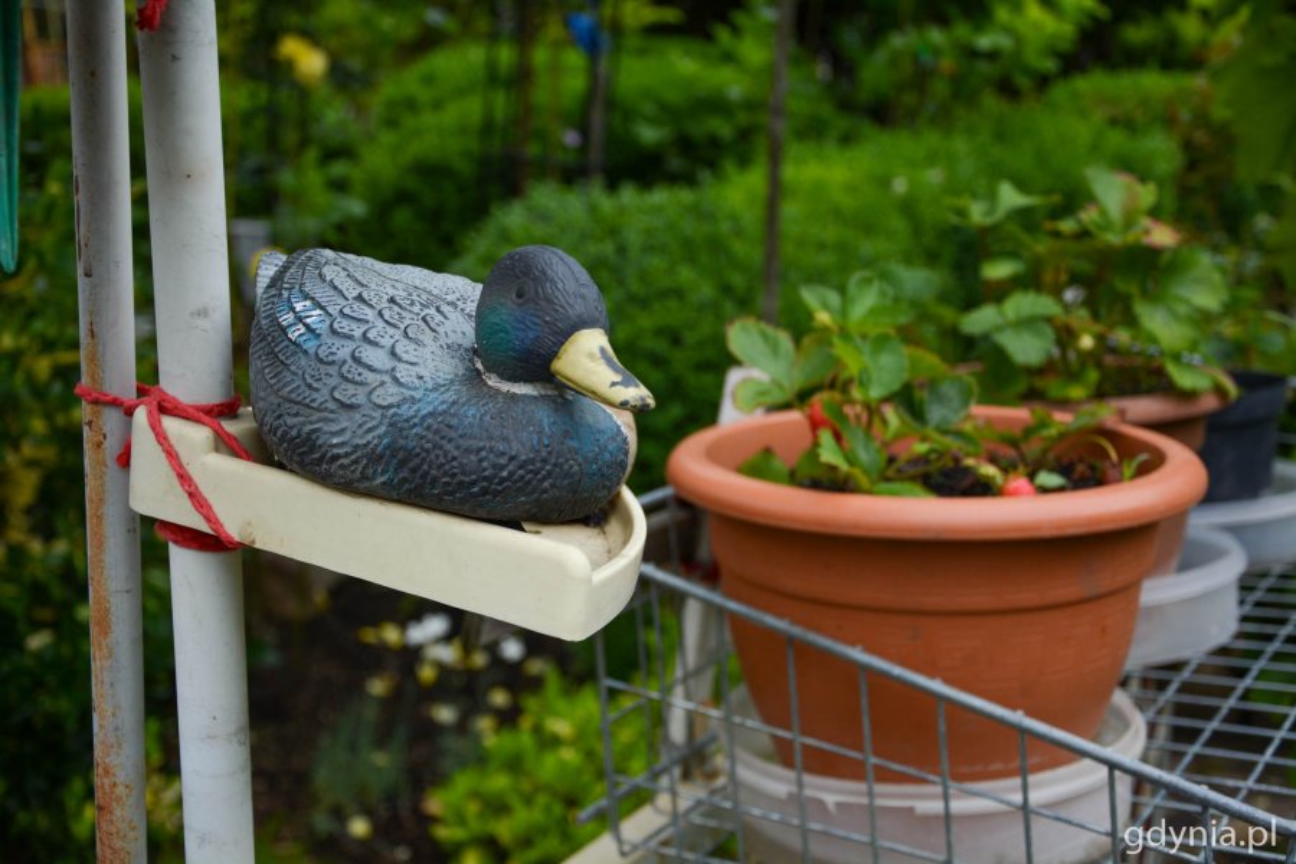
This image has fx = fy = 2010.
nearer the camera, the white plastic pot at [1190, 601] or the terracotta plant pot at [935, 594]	the terracotta plant pot
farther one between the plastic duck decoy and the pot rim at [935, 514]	the pot rim
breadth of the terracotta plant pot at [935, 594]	0.24 m
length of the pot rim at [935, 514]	0.30 m
